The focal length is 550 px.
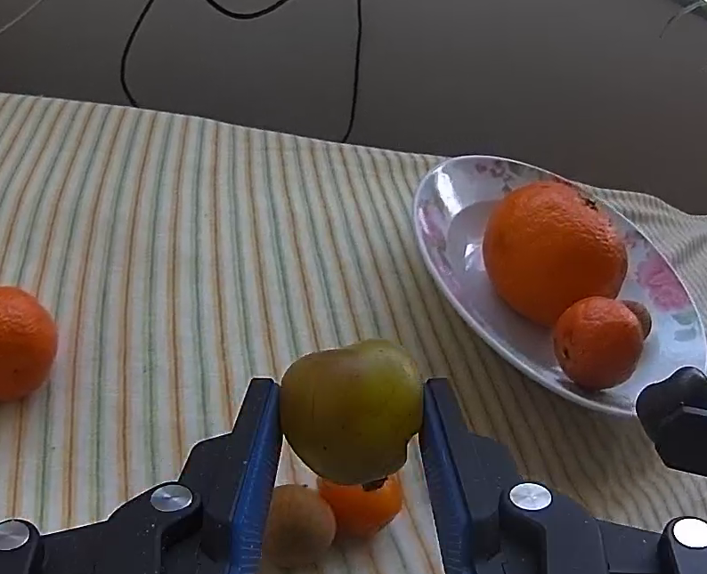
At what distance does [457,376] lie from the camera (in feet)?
0.754

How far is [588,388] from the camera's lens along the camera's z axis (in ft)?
0.692

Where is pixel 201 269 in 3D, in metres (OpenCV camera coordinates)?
(-0.064, -0.007, 0.224)

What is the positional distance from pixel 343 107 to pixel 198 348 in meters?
0.394

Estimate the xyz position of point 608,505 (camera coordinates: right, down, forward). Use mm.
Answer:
(106, 93, 198)

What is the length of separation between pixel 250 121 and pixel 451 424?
1.562 ft

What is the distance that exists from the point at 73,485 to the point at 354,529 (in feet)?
0.290

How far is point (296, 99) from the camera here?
1.685 ft

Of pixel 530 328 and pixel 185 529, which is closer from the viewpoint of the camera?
pixel 185 529

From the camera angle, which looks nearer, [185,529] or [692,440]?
[185,529]

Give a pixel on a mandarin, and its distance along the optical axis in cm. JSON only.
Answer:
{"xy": [4, 343], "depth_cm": 14.3}

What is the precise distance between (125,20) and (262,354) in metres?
0.374

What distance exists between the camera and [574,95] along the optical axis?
1.854 ft

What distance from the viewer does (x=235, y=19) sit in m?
0.439

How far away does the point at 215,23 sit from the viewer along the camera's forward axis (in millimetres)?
439

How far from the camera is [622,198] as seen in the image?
1.327ft

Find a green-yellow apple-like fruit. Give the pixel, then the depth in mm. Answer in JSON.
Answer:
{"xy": [352, 419], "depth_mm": 108}

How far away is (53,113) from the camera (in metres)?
0.264

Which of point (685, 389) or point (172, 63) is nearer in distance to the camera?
point (685, 389)
